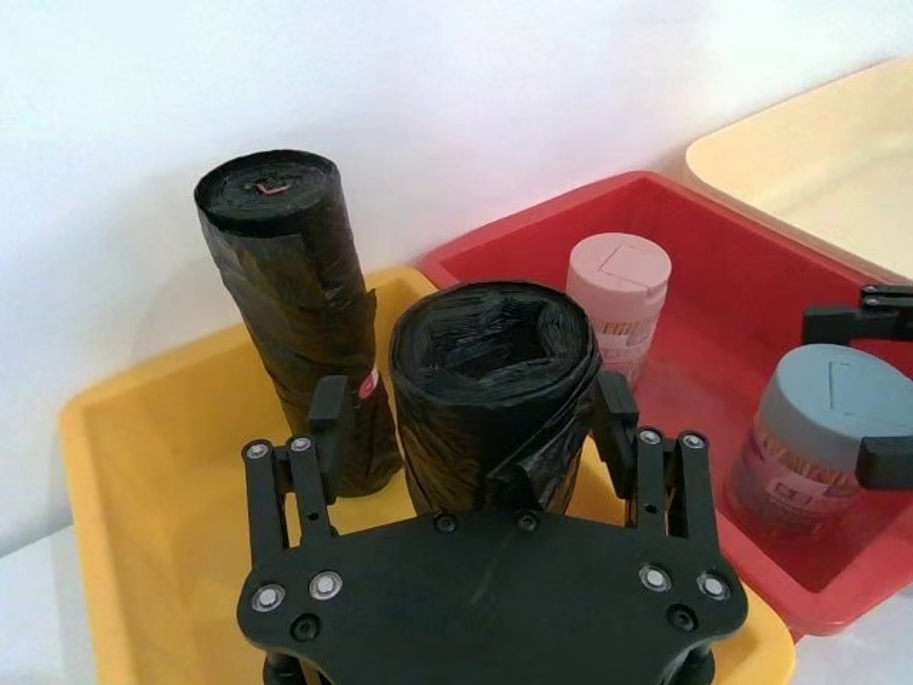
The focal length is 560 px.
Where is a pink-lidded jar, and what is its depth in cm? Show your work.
Location: (619, 271)
Opposite edges: (567, 288), (658, 318)
Apparent span = √((658 − 567)² + (318 − 288)²) = 96 px
Real span ≈ 4.9 cm
Distance from the camera = focal length × real span ÷ apparent span = 560 × 4.9 ÷ 96 = 28.6 cm
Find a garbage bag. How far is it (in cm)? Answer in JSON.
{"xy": [274, 220], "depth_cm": 17.0}
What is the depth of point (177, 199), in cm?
22.6
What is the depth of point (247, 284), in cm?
18.4
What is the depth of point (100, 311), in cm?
23.6
